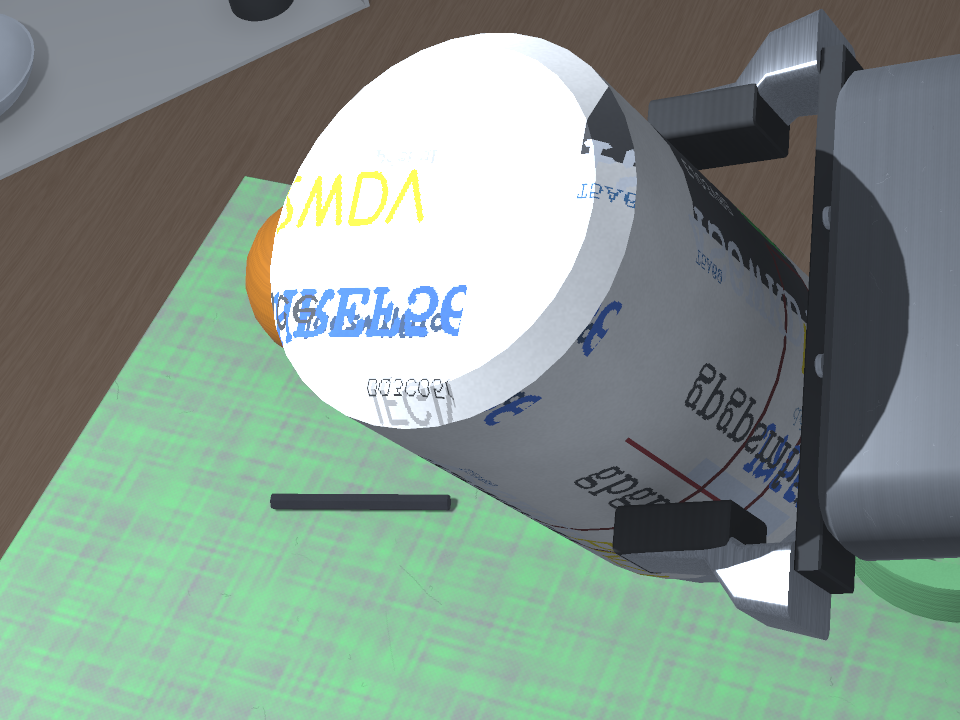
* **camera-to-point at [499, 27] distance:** 225.8 cm.
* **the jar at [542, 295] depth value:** 39.7 cm.
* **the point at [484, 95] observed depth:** 42.2 cm.
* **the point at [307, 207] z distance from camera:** 43.6 cm.
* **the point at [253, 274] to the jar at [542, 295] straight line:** 55.6 cm.
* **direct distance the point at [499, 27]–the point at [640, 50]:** 16.6 cm.
